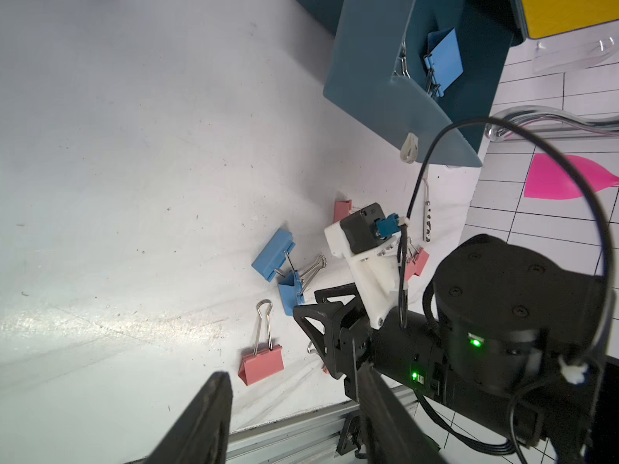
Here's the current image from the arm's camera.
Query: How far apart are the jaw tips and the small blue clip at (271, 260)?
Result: 7.2 in.
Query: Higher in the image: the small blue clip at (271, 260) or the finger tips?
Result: The small blue clip at (271, 260).
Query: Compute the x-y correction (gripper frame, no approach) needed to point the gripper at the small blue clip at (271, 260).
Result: Left 0.7 in, down 2.4 in.
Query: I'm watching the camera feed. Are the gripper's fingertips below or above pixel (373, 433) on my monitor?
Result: Above.
